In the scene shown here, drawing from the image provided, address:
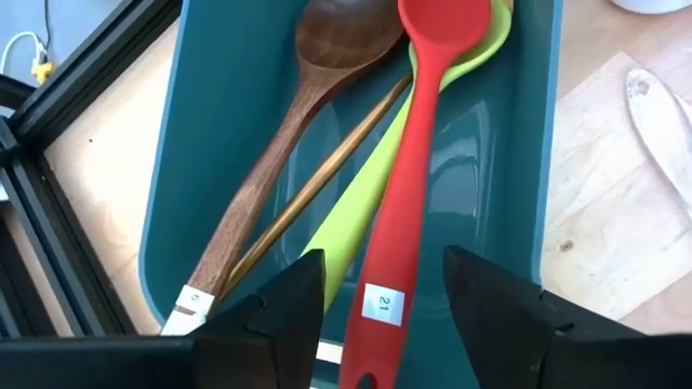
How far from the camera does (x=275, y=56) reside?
184 mm

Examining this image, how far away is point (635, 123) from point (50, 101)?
0.347 meters

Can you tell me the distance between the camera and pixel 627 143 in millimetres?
163

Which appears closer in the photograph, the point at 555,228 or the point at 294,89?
the point at 555,228

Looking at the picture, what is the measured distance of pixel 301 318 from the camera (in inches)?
2.93

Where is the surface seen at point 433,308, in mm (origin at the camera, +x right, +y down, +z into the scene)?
(42, 55, 173)

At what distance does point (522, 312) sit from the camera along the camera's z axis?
6.5cm

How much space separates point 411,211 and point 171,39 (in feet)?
0.713

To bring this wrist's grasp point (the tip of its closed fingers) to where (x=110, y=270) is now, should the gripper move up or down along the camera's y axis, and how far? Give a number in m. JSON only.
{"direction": "down", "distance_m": 0.028}

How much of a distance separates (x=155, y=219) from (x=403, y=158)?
96mm

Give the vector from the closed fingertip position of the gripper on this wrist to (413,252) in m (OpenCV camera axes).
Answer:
(0.010, -0.002, 0.002)

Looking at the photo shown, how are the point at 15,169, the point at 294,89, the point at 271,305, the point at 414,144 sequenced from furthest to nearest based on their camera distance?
the point at 15,169 → the point at 294,89 → the point at 414,144 → the point at 271,305

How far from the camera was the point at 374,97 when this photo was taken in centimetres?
19.1

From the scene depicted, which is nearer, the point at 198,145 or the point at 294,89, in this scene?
the point at 198,145

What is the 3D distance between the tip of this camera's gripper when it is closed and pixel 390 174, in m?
0.032

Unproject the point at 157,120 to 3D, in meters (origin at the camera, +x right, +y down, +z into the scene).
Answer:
(-0.128, -0.052, 0.233)

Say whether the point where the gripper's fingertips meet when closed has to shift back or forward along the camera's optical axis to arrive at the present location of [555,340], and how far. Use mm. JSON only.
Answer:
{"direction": "back", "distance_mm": 53}

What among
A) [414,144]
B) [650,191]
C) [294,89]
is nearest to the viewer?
[414,144]

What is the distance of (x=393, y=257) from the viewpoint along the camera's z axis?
0.110 meters

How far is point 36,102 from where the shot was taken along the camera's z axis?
23.6cm

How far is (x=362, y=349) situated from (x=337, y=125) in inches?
5.02

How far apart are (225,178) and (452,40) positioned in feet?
0.388

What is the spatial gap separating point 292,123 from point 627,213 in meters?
0.159

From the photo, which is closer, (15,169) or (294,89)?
(294,89)

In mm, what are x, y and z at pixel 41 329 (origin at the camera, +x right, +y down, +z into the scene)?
(-198, 84, 223)

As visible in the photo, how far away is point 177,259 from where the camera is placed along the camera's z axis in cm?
14.3

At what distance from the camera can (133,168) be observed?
0.232 metres
